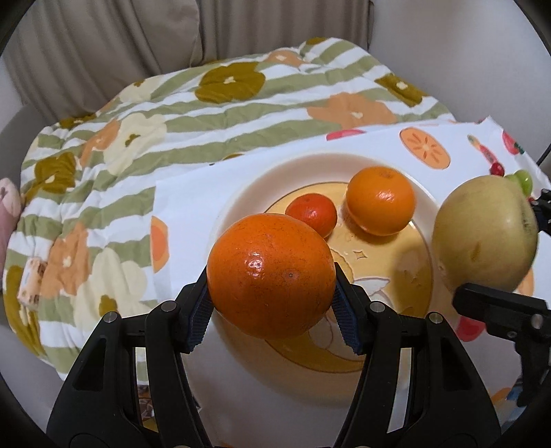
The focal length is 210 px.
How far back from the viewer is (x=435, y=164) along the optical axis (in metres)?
0.214

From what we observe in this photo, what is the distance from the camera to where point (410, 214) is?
0.136 metres

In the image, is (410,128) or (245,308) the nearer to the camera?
(245,308)

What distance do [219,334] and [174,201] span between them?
0.147 metres

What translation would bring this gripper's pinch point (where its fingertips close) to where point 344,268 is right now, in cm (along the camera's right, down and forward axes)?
(5.4, 0.9, 2.1)

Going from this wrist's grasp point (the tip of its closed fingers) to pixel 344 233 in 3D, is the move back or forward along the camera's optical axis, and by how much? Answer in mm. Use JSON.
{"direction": "forward", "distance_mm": 37}

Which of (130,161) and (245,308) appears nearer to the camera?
(245,308)

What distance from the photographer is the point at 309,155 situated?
0.178m

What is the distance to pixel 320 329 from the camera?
5.07 inches

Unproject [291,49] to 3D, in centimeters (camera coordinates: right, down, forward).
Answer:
(9.4, -86.6, 89.1)

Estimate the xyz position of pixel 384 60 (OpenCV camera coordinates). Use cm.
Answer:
(67.3, -91.8, 91.9)

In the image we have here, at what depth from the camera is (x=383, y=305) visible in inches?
2.80

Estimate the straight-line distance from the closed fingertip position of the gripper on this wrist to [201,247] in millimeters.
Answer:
75

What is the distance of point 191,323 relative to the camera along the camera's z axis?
2.62 inches

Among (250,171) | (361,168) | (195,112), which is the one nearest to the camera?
(361,168)

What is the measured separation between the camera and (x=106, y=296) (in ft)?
1.044

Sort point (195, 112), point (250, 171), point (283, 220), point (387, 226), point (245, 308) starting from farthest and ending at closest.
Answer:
point (195, 112) → point (250, 171) → point (387, 226) → point (283, 220) → point (245, 308)

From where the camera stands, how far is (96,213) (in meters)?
0.437

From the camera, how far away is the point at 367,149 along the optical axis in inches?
9.01

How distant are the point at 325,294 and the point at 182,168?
498 millimetres

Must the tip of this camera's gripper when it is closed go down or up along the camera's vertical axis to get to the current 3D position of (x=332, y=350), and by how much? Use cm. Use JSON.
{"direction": "down", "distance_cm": 6.1}

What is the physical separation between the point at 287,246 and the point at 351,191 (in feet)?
0.288

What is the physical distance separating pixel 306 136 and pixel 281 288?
481 millimetres

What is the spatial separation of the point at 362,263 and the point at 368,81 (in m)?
0.745

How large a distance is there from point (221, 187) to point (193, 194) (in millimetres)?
30

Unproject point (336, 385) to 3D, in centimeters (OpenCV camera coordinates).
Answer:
(3.9, 10.9, 9.5)

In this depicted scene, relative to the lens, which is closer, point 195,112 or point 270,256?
point 270,256
